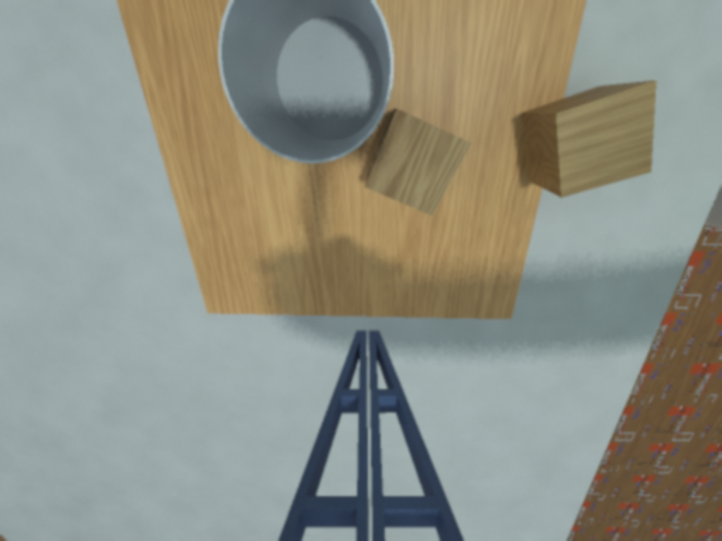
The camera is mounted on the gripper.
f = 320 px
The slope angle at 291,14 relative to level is 85 degrees.
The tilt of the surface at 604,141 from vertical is 90 degrees.
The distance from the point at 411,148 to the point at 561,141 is 8.3 centimetres.
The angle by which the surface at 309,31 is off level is 1 degree.
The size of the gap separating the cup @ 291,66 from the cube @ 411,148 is 0.6 centimetres.
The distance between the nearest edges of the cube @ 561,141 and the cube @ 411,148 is 4.4 centimetres.
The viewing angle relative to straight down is 27 degrees.
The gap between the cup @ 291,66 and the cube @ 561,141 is 9.0 centimetres.
